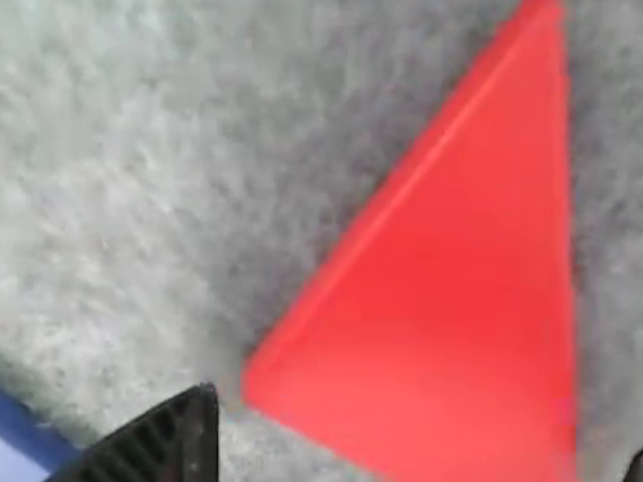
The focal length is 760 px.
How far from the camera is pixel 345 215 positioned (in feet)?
0.36

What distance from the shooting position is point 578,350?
0.12 meters

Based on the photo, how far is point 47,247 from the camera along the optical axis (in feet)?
0.36

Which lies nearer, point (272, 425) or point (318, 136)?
point (318, 136)

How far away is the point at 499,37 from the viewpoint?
0.321 ft

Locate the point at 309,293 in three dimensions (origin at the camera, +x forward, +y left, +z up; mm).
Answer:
(112, 2, -8)

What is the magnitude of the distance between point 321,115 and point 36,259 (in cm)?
4.8

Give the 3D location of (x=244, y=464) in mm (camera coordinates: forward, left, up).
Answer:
(131, 13, -39)

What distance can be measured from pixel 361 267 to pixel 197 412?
3.2 cm

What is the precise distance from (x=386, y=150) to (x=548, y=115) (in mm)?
20

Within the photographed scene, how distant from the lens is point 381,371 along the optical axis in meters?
0.12

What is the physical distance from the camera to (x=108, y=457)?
9.8 centimetres

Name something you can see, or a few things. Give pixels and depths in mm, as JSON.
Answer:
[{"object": "flat red wooden triangle", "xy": [455, 343], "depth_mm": 114}]

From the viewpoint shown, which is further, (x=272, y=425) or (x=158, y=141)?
(x=272, y=425)

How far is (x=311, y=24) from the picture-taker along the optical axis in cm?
9.8

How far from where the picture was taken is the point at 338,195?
0.11 metres
